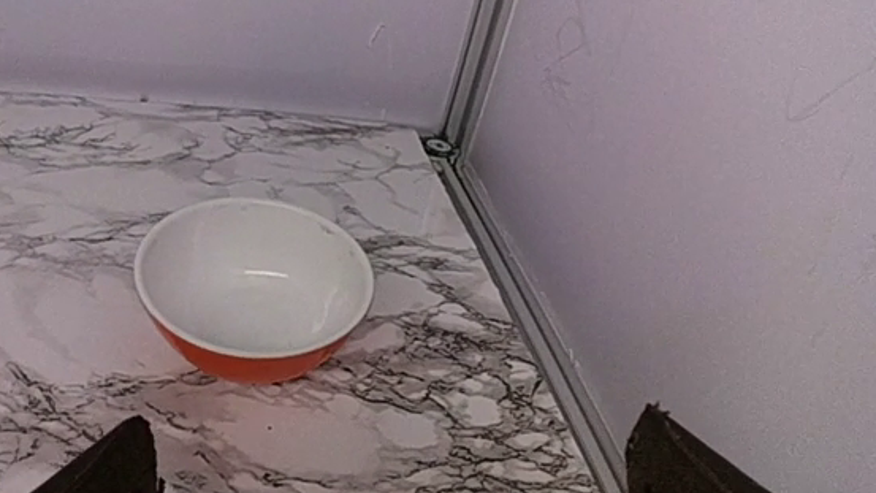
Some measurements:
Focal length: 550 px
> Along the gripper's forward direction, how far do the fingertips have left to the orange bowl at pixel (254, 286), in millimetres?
~180 mm
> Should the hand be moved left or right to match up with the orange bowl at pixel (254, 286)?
Left
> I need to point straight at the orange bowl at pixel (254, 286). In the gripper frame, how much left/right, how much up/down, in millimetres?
75 mm to the left; 95 mm down
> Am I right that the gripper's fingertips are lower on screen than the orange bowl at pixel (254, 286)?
Yes
